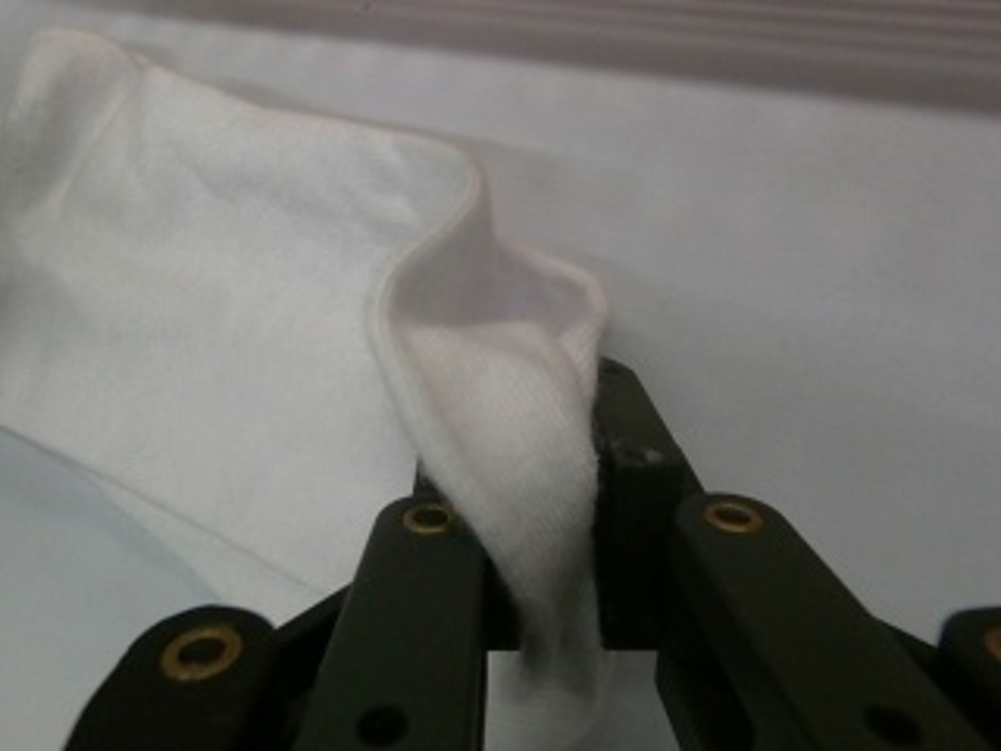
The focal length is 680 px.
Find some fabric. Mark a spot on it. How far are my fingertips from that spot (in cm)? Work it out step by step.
Where the fingertips would meet: pixel (540, 414), depth ~ 11.2 cm
Fabric: pixel (223, 298), depth ~ 12.3 cm
Ahead = object depth - fingertip depth = 12.3 - 11.2 = 1.1 cm
Right of the fingertips ~ -5.6 cm
Down from the fingertips ~ -2.0 cm
Straight-line distance = sqrt(ahead**2 + right**2 + down**2) = sqrt(1.1**2 + (-5.6)**2 + (-2.0)**2) = 6.0 cm
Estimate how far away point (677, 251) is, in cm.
11.8
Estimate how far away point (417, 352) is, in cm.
9.6
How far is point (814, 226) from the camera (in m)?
0.113
